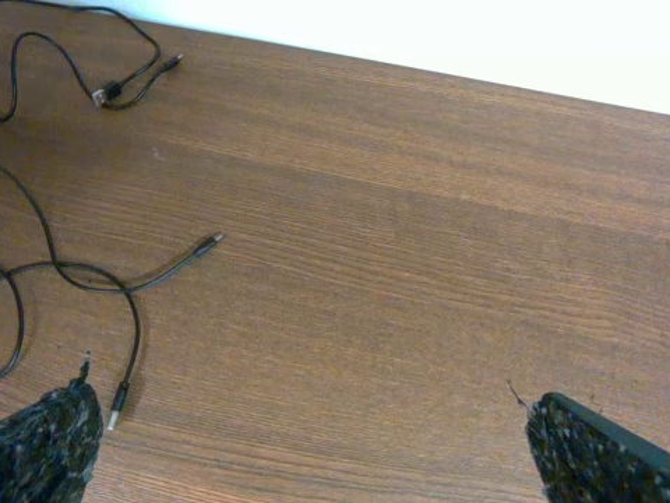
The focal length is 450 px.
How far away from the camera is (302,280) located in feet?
1.296

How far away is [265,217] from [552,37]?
0.315 m

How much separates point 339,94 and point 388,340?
25.7 cm

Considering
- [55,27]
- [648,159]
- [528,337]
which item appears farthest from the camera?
[55,27]

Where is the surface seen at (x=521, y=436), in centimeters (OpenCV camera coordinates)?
(14.6, 14.5, 35.5)

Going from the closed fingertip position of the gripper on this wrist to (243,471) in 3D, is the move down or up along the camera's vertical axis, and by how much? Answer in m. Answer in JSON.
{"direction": "down", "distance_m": 0.132}

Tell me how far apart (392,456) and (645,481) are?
30.4 centimetres

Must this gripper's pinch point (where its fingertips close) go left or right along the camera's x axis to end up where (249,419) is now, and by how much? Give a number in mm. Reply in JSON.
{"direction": "left", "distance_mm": 64}

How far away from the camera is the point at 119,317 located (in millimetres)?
377

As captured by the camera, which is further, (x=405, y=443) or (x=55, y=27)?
(x=55, y=27)

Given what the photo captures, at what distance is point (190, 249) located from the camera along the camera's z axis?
15.80 inches

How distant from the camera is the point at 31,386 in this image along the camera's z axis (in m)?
0.354

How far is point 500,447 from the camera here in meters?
0.351

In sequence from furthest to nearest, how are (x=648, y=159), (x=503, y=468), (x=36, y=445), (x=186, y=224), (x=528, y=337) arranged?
(x=648, y=159), (x=186, y=224), (x=528, y=337), (x=503, y=468), (x=36, y=445)

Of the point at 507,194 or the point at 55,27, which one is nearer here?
the point at 507,194

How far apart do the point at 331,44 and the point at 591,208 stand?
1.016 feet

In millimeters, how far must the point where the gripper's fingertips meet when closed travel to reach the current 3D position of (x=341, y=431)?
277

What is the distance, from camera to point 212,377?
1.188 ft

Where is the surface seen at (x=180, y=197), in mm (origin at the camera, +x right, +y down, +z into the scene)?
(-144, -50, 420)

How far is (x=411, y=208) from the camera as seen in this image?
424 mm

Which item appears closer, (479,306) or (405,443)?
(405,443)

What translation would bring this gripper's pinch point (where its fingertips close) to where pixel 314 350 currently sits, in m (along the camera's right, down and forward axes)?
(-0.014, 0.047, 0.278)

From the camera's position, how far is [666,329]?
0.392 m

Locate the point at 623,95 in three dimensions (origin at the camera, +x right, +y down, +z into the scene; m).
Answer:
(0.297, -0.161, 0.469)

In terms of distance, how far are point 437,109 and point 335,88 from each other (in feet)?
0.353

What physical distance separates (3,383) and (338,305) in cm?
27.7

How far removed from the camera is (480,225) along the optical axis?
42.1 centimetres
